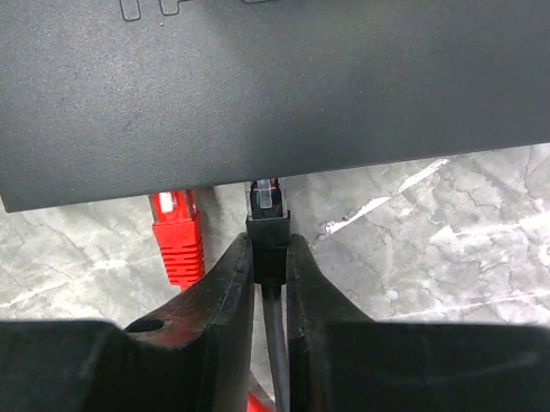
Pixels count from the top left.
> Please identify which of the point at (x=255, y=198) and the point at (x=118, y=0) is nearest the camera.
The point at (x=118, y=0)
> How far is the point at (x=399, y=36) from me, looking through this camera?
10.6 centimetres
> Find the depth of the point at (x=138, y=301).
16.1 centimetres
> Find the difference in distance from the camera, the point at (x=264, y=203) versus the point at (x=333, y=17).
2.4 centimetres
> Estimate the camera's range to the point at (x=482, y=286).
15.7 centimetres
